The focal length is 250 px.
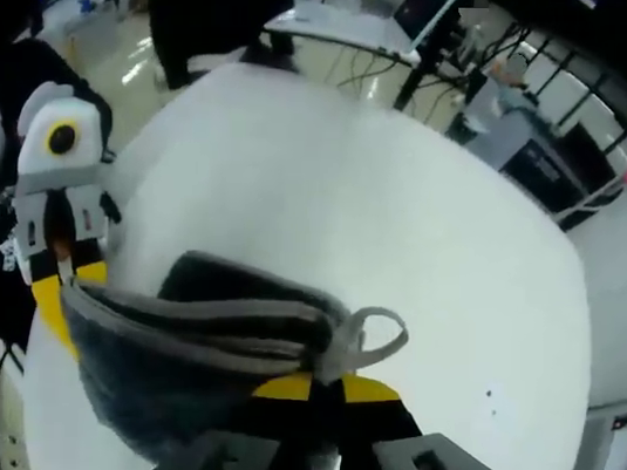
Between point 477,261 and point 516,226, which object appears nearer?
point 477,261

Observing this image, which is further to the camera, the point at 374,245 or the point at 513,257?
the point at 513,257

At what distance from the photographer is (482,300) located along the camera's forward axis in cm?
28.6

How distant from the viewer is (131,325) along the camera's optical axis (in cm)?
14.4

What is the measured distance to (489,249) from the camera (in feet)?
1.106

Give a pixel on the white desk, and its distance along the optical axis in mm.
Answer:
(399, 213), 318 mm

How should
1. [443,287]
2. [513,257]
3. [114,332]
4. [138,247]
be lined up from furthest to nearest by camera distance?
[513,257], [443,287], [138,247], [114,332]

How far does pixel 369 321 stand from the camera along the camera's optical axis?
236 millimetres

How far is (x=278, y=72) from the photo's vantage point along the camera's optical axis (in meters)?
0.441

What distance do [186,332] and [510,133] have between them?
224.4 centimetres

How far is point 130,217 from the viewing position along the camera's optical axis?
234mm

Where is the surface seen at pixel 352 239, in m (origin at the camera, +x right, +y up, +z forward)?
(0.044, -0.005, 0.281)

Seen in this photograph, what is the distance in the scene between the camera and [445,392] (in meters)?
0.215

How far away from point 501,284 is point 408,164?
0.815 ft

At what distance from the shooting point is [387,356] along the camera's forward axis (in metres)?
0.219

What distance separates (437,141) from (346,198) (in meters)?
0.297

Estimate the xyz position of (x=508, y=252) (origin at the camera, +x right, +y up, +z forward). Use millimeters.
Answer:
(352, -22, 350)

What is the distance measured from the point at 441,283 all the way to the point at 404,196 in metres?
0.132

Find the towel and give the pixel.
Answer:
(205,345)
